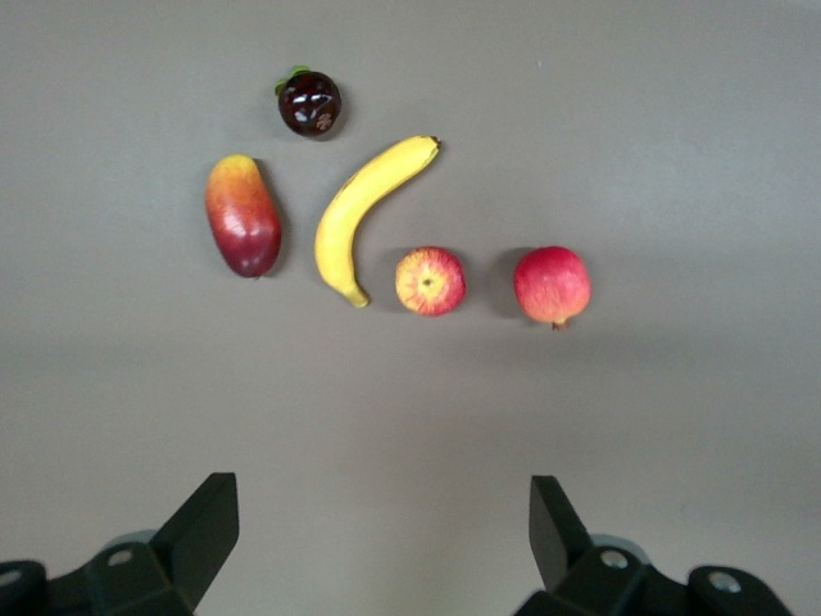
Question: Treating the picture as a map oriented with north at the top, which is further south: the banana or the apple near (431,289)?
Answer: the apple

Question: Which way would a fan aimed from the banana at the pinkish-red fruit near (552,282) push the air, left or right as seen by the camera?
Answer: right

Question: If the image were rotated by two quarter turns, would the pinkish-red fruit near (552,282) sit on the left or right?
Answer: left

